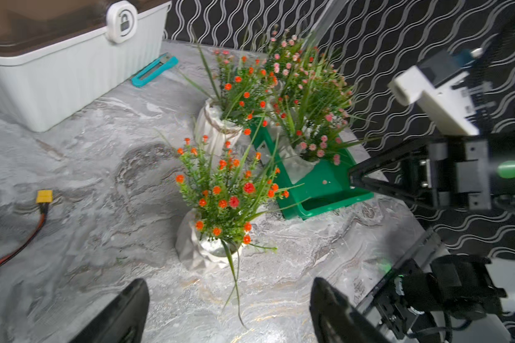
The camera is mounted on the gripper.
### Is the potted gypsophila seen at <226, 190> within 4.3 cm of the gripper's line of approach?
yes

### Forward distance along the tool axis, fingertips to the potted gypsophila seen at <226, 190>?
The potted gypsophila seen at <226, 190> is 11.6 cm ahead.

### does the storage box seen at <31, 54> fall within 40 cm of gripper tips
yes

